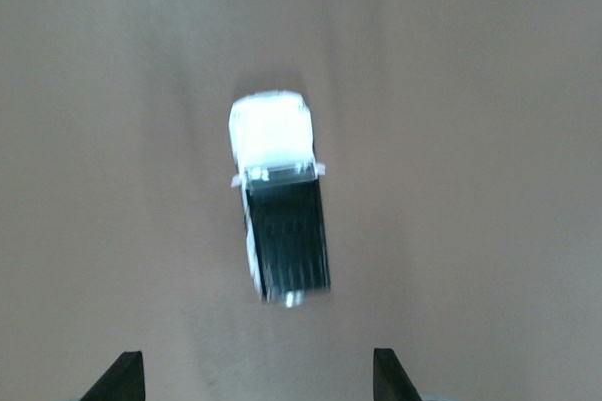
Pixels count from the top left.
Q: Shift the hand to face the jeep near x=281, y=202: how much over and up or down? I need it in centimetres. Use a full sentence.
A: Relative to where the gripper currently aims, the jeep near x=281, y=202 lies 0.8 centimeters to the right and 6.1 centimeters up.
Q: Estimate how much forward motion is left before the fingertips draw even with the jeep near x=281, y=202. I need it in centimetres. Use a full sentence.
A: The gripper's remaining advance to be level with the jeep near x=281, y=202 is 8.2 centimeters.
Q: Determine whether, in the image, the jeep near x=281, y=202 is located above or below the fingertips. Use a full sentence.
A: The jeep near x=281, y=202 appears above the fingertips in the image.
